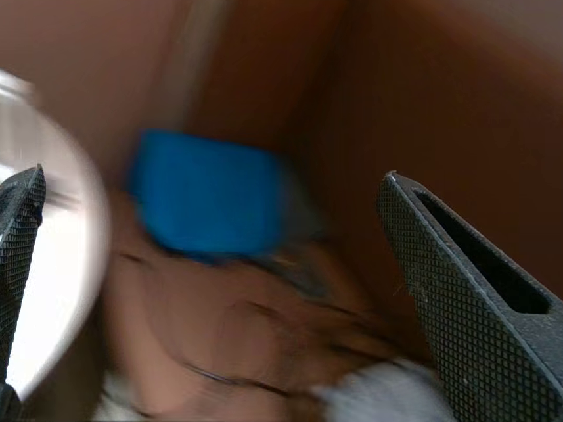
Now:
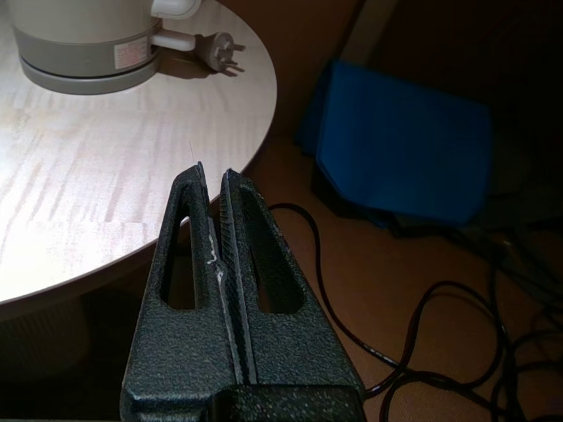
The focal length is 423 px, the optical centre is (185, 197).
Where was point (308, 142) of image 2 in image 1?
[139, 195]
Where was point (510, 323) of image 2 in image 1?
[289, 322]
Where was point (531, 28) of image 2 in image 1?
[288, 100]
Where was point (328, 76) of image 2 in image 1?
[147, 145]
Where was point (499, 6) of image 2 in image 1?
[265, 86]
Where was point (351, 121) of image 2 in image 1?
[168, 186]
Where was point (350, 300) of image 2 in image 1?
[182, 330]
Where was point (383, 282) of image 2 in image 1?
[205, 310]
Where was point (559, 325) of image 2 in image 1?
[318, 317]
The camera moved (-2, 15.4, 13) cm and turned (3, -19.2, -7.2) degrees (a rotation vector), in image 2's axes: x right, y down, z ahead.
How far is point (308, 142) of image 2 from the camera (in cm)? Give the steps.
Match in image 1: (139, 195)
Lens distortion: small
With the camera's turn undone = (139, 195) rotated by (-3, 19.2, 7.2) degrees = (281, 221)
Parallax in y = 221 − 142 = 79 px
Pixels from centre = 221 − 197 = 24 px
Depth = (focal length × move down − pixels from centre × move ahead) / parallax = (423 × 15.4 − 24 × 13) / 79 = (6514.2 − 312) / 79 = 6202.2 / 79 = 78.5 cm
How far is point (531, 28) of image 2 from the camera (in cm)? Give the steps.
Match in image 1: (288, 100)
Lens distortion: small
With the camera's turn undone = (288, 100) rotated by (-3, 19.2, 7.2) degrees = (469, 135)
Parallax in y = 135 − 28 = 107 px
Pixels from centre = 135 − 197 = -62 px
Depth = (focal length × move down − pixels from centre × move ahead) / parallax = (423 × 15.4 − (-62) × 13) / 107 = (6514.2 − (-806)) / 107 = 7320.2 / 107 = 68.4 cm
